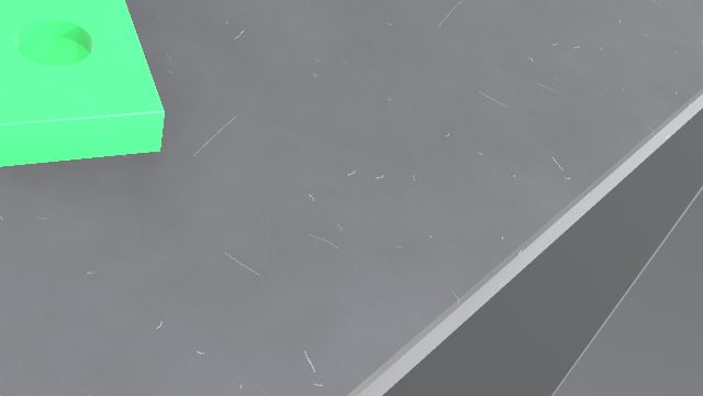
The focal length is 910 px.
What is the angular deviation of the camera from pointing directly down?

46°

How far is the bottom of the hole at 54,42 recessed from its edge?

0.9 centimeters

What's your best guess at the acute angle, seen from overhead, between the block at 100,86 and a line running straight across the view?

68°

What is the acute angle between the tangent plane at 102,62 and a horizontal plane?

0°

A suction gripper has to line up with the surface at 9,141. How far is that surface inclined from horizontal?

90°

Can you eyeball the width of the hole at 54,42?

3.1 centimeters

